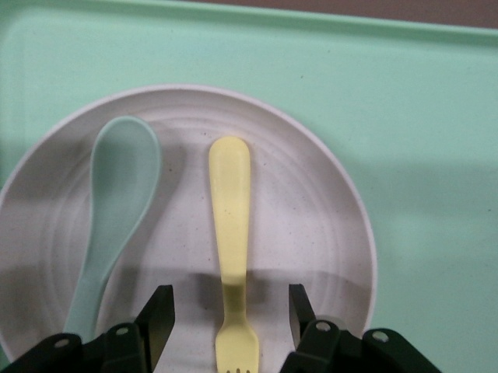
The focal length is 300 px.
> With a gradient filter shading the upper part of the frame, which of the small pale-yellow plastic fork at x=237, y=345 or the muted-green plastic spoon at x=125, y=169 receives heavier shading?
the muted-green plastic spoon
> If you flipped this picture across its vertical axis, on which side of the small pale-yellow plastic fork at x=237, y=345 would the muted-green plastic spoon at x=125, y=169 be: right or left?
right
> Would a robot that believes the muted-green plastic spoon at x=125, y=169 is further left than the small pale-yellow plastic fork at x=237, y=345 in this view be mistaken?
no
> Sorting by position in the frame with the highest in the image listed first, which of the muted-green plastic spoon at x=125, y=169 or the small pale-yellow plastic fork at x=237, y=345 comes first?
the muted-green plastic spoon
